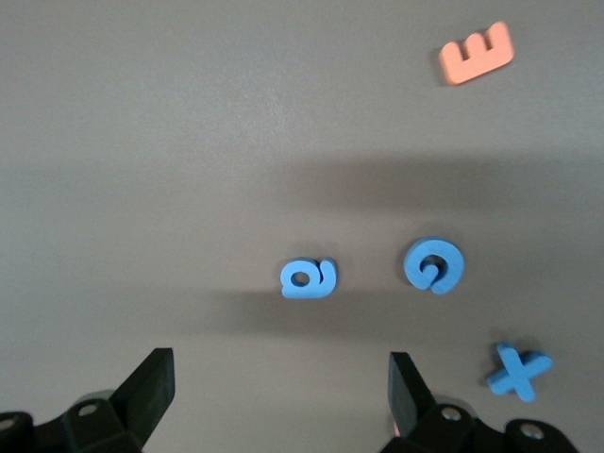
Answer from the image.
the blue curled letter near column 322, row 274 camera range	22 cm
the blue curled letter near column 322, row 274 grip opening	3 cm
